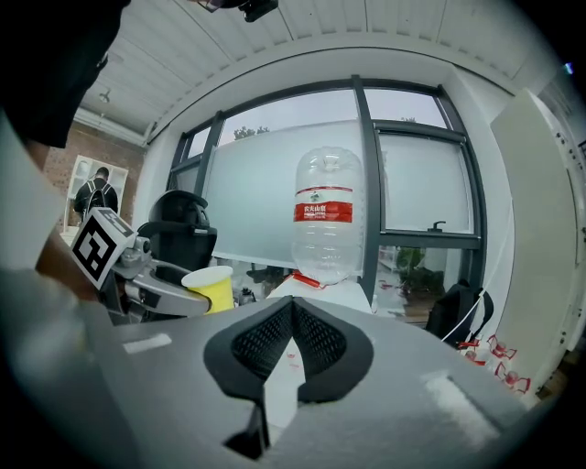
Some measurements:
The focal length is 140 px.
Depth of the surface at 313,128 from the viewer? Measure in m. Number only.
0.970
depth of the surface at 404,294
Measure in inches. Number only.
30.8
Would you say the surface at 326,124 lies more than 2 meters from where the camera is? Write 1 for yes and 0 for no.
0
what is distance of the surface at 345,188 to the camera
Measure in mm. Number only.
357
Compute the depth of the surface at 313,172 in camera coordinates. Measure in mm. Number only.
391
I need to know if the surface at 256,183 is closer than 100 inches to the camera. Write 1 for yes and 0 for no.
1
